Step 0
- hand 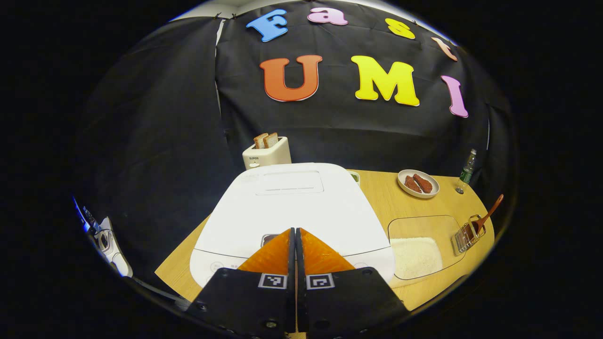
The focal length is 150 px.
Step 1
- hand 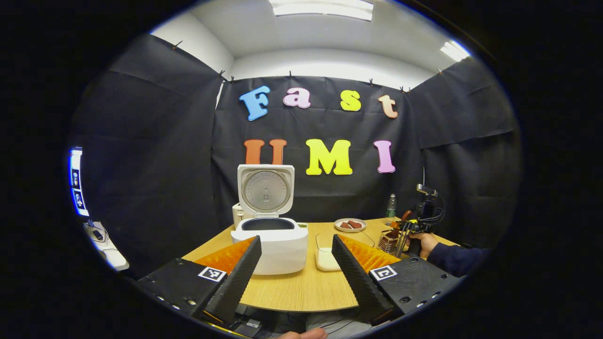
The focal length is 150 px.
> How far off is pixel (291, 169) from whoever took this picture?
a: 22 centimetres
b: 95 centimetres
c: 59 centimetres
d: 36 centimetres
c
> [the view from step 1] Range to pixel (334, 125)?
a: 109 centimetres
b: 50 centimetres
a
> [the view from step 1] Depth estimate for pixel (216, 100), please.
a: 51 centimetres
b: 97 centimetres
b
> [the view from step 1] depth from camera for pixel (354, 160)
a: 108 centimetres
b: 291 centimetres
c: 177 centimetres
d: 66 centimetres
a
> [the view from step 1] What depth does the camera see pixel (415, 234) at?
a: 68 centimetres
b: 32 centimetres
b
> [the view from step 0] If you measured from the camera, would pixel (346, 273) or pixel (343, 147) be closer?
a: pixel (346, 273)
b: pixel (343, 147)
a
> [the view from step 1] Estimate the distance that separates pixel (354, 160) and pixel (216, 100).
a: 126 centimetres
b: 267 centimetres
a
